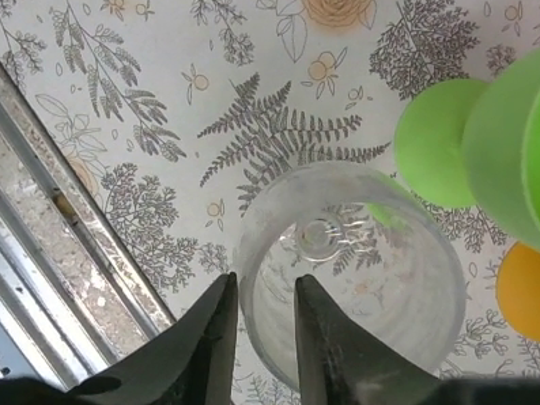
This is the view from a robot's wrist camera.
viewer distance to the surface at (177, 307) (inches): 12.6
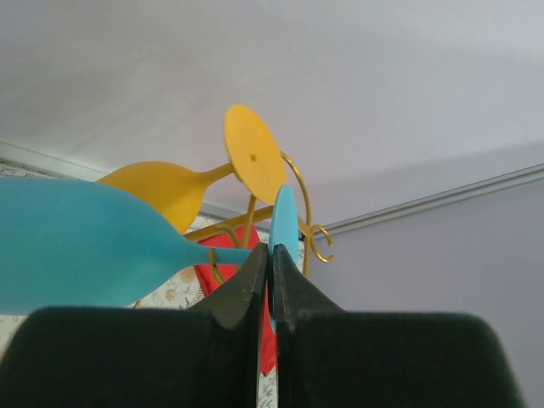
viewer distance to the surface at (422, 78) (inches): 15.8
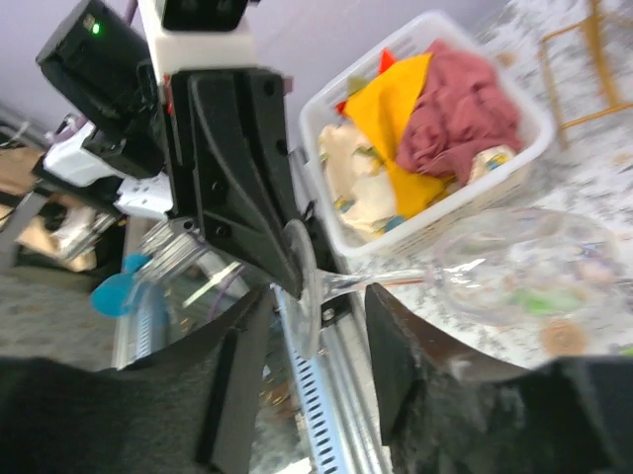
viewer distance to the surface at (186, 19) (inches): 7.6
